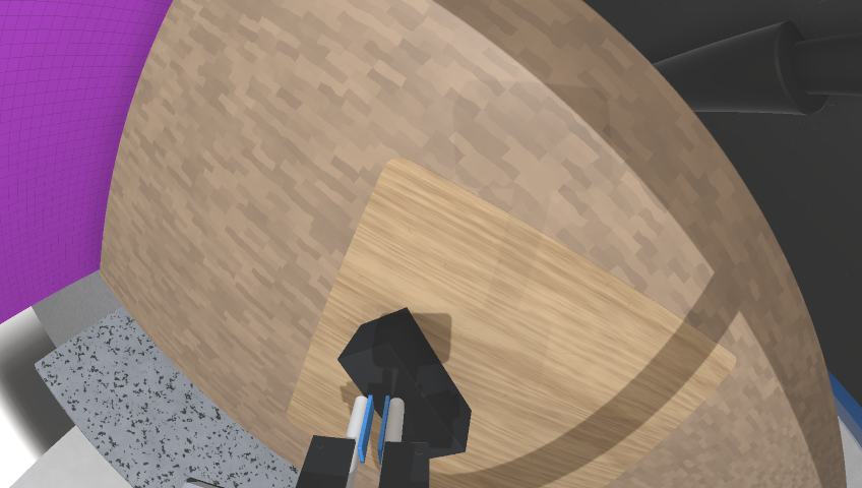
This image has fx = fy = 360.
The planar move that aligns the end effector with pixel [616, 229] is 17.6 cm right and 3.5 cm up.
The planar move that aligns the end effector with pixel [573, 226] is 13.9 cm right and 3.5 cm up.
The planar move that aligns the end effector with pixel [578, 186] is 14.0 cm right and 6.9 cm up.
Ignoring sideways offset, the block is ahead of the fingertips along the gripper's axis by 12.0 cm.
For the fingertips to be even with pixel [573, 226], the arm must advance 15.8 cm.
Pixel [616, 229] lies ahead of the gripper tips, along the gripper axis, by 15.1 cm.
